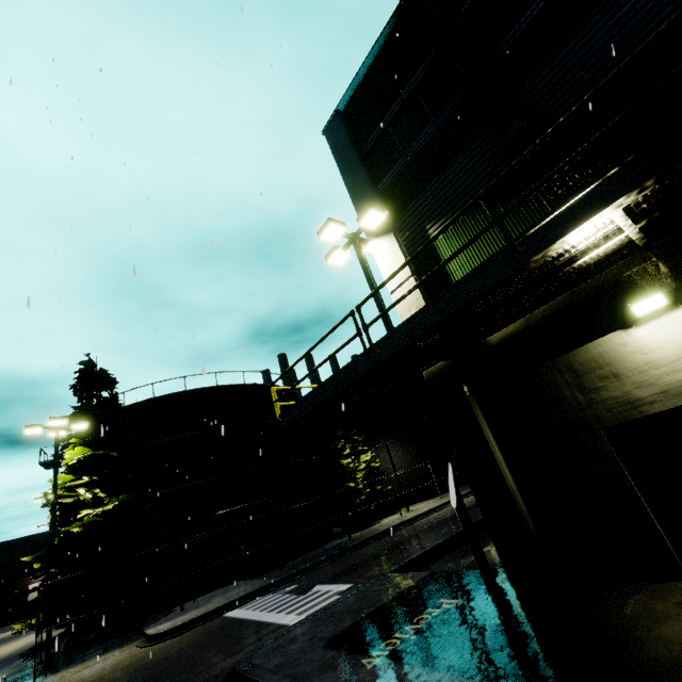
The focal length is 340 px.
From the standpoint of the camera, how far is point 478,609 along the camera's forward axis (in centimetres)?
662

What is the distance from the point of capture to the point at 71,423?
57.5 ft

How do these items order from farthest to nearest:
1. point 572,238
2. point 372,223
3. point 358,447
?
1. point 358,447
2. point 372,223
3. point 572,238

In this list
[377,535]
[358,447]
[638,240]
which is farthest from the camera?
[358,447]

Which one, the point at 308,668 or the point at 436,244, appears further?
the point at 436,244

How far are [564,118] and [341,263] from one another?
814cm

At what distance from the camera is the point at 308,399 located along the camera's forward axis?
26.9ft

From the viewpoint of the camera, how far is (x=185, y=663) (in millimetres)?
9750

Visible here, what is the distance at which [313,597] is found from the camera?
484 inches

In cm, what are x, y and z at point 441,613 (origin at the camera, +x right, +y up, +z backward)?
(206, -556, -696)

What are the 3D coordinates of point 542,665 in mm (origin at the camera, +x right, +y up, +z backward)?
(2644, -4249, -4465)

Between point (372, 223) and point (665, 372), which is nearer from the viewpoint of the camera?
point (665, 372)

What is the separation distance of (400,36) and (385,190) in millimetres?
4581

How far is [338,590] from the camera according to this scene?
39.6 feet

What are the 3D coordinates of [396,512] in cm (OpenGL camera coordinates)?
(503, -1537, -3064)

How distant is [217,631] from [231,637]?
1687 mm

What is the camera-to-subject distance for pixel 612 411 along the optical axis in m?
6.10

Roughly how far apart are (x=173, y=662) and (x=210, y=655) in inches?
60.1

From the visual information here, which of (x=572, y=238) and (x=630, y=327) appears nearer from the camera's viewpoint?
(x=572, y=238)

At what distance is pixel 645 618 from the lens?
15.5 feet

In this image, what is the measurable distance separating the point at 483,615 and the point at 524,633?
1152 millimetres

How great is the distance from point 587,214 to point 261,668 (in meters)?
9.88

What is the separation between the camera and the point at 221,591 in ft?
58.6
